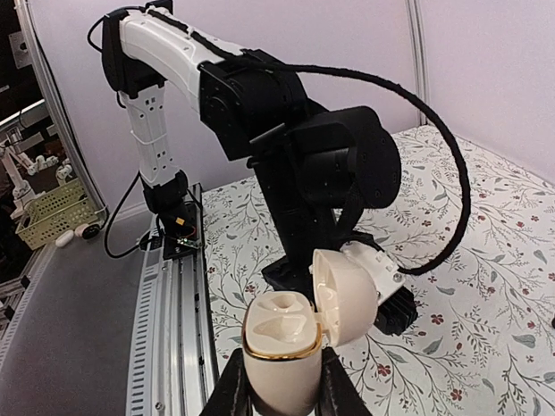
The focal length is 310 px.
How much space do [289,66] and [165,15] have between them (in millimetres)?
181

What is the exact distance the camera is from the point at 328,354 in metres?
0.085

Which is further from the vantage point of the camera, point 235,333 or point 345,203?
point 235,333

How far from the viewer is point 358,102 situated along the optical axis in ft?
2.716

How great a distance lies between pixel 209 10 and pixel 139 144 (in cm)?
41.0

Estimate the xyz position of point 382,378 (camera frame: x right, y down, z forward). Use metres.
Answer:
(0.114, 0.187, 0.286)

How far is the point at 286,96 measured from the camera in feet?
0.798

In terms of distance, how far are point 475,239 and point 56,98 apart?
953mm

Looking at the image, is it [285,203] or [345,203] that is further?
[285,203]

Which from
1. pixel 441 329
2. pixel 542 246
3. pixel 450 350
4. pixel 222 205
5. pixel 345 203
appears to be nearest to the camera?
pixel 345 203

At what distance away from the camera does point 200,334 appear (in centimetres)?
39.6

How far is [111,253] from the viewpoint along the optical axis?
628mm

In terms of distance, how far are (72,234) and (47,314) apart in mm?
309

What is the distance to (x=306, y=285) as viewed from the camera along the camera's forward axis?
25.3cm

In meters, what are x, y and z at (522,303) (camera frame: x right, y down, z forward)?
(0.320, 0.126, 0.295)

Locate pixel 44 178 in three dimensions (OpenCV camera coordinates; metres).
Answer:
(-1.010, -0.122, 1.048)

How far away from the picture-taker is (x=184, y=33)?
0.881 ft

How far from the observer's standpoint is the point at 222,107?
0.228 metres

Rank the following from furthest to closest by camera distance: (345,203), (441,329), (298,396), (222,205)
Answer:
(222,205), (441,329), (345,203), (298,396)

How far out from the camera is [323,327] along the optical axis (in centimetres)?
8.1

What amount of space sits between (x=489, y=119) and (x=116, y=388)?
0.939 m

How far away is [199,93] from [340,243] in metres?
0.180

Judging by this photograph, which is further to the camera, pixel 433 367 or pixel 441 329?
pixel 441 329
